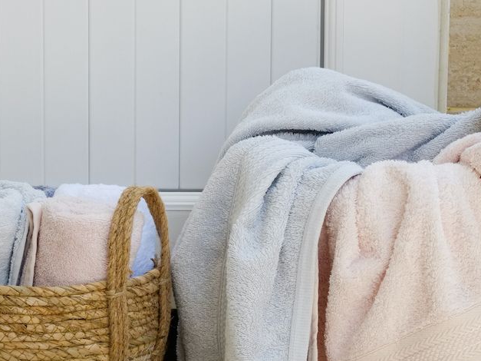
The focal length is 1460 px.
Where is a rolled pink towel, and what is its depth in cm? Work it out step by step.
Pixel: (75, 241)
Opposite edges: (33, 279), (113, 207)
Span in the image = √((113 - 33)² + (279 - 207)²) = 108 px
Actual span ≈ 11.7 cm
Depth = focal length × actual span / span in the image = 1460 × 11.7 / 108 = 158.2 cm
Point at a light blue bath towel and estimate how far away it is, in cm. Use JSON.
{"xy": [281, 266], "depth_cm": 157.4}
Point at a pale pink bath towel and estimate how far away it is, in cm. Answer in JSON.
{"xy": [439, 316], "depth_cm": 150.3}
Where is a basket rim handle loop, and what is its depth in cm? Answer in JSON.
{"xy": [124, 275], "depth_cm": 156.7}
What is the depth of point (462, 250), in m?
1.529
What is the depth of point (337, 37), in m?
1.953
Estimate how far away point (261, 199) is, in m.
1.600
